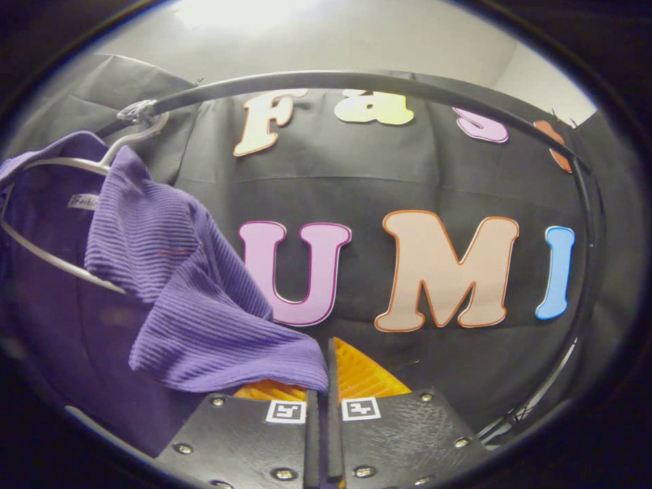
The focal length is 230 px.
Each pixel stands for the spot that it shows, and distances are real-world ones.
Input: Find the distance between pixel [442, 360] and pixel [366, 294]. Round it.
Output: 12 in
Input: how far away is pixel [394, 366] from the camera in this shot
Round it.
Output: 17 in
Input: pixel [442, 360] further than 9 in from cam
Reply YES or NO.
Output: YES
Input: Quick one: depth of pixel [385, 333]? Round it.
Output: 18 in
